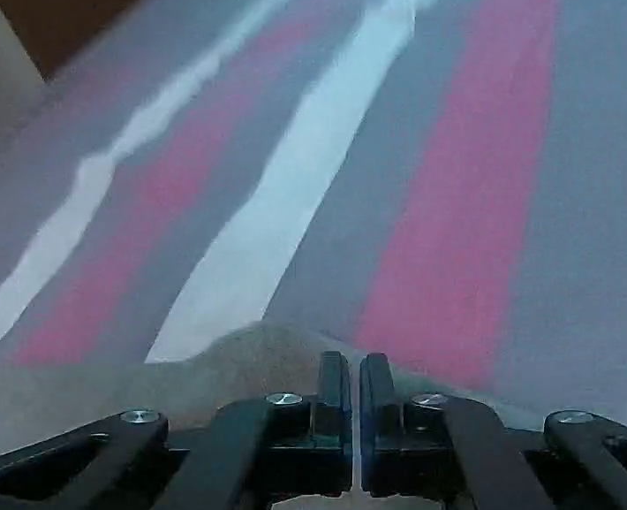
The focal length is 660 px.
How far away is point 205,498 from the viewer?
7.0cm

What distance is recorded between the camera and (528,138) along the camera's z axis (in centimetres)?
24.2

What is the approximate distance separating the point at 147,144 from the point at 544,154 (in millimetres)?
281

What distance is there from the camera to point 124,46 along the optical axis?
2.381 feet

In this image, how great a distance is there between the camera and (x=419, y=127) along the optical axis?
285 mm

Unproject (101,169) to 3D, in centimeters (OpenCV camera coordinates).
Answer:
(-14.6, -5.7, 43.4)

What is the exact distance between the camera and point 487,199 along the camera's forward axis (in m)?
0.222

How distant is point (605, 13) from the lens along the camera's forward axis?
0.289 m

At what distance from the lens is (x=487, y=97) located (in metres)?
0.280

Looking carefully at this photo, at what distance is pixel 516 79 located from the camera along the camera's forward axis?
0.280m

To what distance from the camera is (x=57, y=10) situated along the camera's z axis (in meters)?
1.898

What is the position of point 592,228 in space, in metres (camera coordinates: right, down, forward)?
(0.086, -0.007, 0.191)

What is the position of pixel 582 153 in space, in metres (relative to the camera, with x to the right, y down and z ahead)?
(0.096, -0.036, 0.221)
